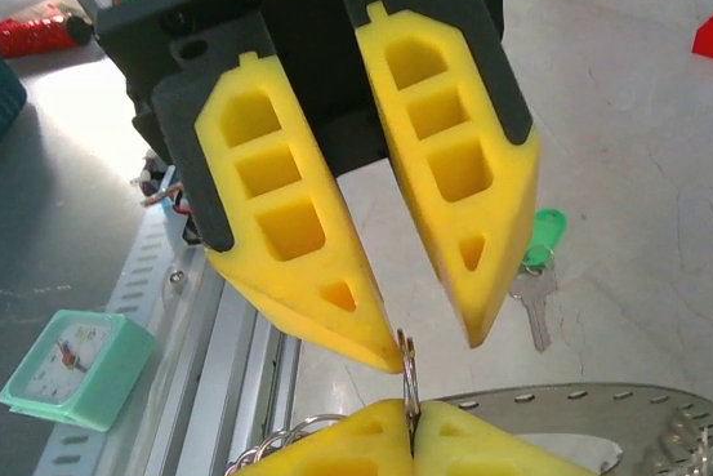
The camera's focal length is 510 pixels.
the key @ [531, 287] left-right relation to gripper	Right
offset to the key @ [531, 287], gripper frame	2.8 inches to the right, 3.1 inches down and 7.0 inches forward
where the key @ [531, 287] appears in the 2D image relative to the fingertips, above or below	Above
